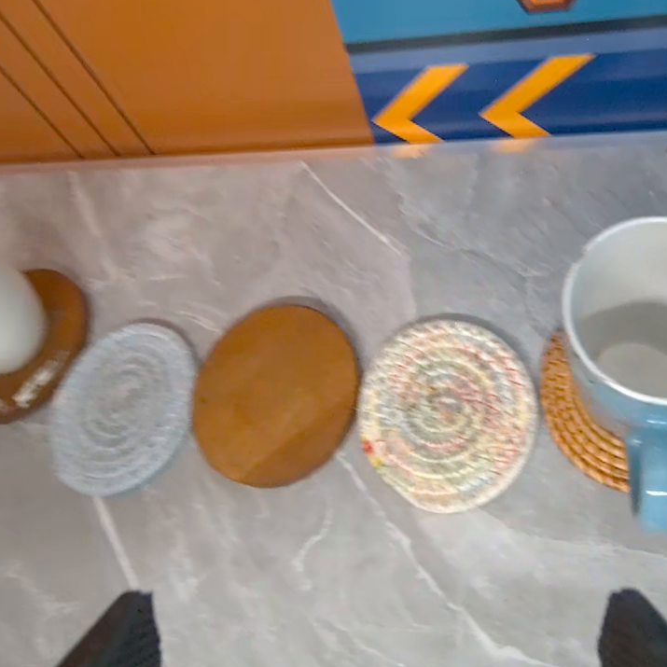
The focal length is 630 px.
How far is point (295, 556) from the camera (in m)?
0.356
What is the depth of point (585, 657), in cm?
30.6
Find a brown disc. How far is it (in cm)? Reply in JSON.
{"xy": [275, 393], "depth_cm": 39.2}
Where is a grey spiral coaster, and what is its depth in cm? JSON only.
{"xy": [120, 424], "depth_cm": 40.9}
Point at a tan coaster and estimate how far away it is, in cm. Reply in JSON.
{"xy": [592, 448], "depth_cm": 34.4}
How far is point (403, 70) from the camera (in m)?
0.443
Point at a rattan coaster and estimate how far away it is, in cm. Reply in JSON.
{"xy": [450, 416], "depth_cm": 36.8}
